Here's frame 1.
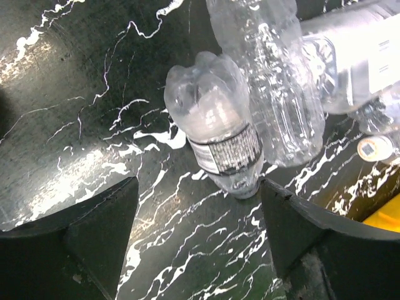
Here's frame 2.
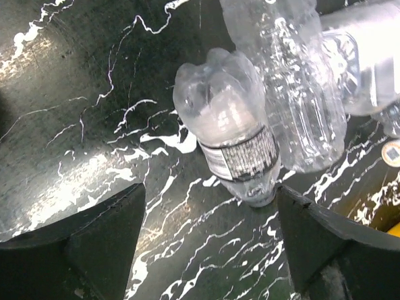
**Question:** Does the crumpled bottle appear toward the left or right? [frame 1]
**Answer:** right

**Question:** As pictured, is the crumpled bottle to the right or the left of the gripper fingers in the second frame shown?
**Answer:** right

